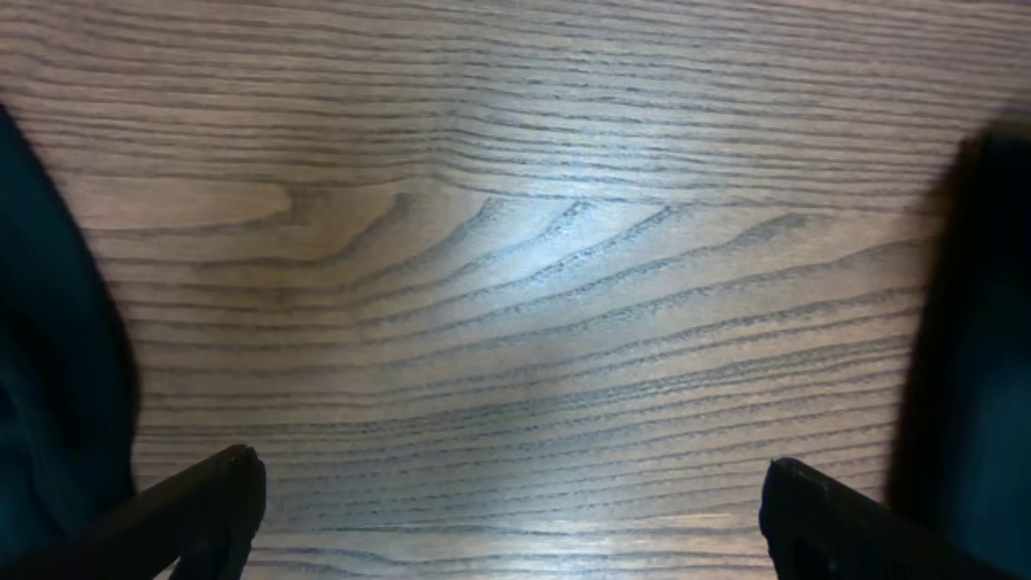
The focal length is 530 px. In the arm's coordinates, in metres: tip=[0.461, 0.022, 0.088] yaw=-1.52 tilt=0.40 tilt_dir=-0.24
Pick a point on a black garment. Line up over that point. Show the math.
Black garment: at (66, 356)
Spot straight below the gripper: (484, 364)
Error right in the image ~ -0.125 m
Error up in the image ~ 0.008 m
Image right, in the arm's axes = (cos(yaw), sin(yaw)) = (cos(-1.52), sin(-1.52)) = (0.051, -0.999)
Image up, in the arm's axes = (-sin(yaw), cos(yaw)) = (0.999, 0.051)
Move = error right * image right + error up * image up = -0.125 * (0.051, -0.999) + 0.008 * (0.999, 0.051) = (0.002, 0.125) m
Goal = tip + move = (0.461, 0.022) + (0.002, 0.125) = (0.463, 0.147) m
Distance to move = sqrt(0.002**2 + 0.125**2) = 0.125 m
Already lined up (within 0.02 m)? 0.125 >= 0.02, so no
